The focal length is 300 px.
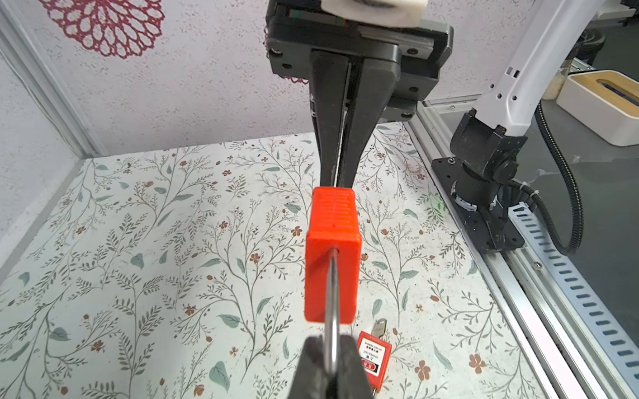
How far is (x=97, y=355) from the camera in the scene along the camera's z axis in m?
0.400

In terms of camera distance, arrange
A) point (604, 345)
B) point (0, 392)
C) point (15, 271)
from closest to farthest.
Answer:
point (604, 345)
point (0, 392)
point (15, 271)

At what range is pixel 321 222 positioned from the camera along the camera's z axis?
0.119m

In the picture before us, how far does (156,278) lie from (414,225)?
399 mm

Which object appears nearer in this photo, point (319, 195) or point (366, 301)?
point (319, 195)

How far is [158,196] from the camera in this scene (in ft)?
1.909

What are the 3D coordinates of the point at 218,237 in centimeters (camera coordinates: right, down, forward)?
(-16.5, 5.6, 50.7)

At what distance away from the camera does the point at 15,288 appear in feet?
1.553

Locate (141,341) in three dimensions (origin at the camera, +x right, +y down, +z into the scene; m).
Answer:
(-0.226, 0.168, 0.407)

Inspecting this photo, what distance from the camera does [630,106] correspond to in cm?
56.0

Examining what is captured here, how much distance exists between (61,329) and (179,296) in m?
0.150

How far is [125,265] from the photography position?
48.5 cm

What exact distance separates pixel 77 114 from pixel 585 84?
1.101m

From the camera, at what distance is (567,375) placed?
13.45 inches

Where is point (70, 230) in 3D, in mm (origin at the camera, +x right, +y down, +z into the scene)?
(-427, 47, 541)

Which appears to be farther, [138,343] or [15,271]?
[15,271]

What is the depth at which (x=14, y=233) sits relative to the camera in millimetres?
550

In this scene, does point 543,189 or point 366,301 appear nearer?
point 366,301

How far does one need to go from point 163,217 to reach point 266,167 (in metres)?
0.199

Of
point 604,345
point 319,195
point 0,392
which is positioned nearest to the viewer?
point 319,195

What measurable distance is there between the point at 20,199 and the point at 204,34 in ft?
1.462

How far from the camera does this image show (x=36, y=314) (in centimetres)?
44.3

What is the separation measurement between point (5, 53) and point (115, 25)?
19.4 cm
